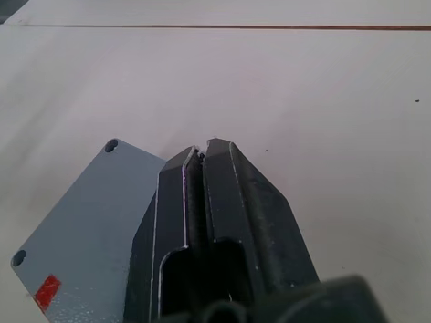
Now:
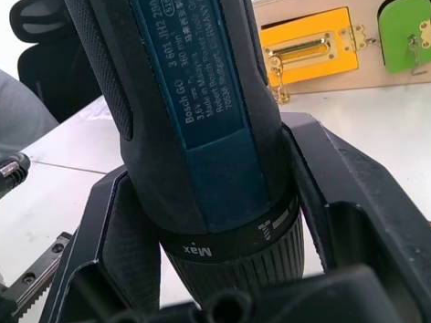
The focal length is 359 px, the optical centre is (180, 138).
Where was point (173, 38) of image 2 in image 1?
moved
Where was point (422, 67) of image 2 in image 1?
out of view
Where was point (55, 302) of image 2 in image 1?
on the gripper
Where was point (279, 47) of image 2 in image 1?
out of view
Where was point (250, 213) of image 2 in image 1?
moved
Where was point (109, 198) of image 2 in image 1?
on the gripper
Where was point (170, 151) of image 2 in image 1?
moved
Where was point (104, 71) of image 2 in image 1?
moved
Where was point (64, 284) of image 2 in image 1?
on the gripper
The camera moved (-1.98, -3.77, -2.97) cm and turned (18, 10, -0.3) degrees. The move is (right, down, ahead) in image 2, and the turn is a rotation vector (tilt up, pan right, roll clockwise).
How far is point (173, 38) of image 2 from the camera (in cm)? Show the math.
Match in image 1: it moved, so can't triangulate
Estimated depth: about 6.0 cm
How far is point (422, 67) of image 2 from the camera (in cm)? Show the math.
Match in image 1: out of view, so can't triangulate
Estimated depth: about 34.1 cm
